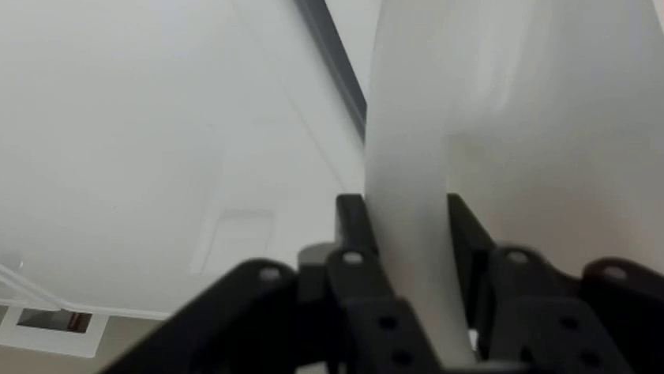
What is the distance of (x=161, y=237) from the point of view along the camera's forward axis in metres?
0.63

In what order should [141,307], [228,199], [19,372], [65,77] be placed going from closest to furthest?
[65,77] < [228,199] < [141,307] < [19,372]

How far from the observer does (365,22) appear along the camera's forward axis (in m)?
0.30

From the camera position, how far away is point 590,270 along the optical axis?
12.5 centimetres

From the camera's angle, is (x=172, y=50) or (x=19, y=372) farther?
(x=19, y=372)

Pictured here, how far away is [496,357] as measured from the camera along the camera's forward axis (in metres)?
0.12

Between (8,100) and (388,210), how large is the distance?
0.40 metres

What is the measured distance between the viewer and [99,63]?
1.235 feet

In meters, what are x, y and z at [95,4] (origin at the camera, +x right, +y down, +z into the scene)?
(-0.139, -0.107, 0.328)

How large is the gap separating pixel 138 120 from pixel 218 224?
17.1 cm

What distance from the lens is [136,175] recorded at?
20.19 inches

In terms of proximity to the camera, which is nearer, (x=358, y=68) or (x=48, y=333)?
(x=358, y=68)

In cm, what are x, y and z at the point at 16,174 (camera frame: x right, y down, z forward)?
(-31.6, -1.3, 55.9)

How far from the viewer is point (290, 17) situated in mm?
309

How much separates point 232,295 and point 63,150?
1.460ft

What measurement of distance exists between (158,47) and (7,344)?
106.3cm

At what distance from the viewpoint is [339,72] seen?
35.2 cm

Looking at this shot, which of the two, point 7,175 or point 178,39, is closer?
point 178,39

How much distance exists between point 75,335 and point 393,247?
1.13 m

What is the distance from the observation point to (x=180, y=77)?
37.5cm

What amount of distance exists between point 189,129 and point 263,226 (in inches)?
6.18

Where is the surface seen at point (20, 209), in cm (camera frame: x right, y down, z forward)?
(-35.9, 2.6, 64.3)

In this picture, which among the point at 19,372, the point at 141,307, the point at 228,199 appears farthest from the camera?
the point at 19,372
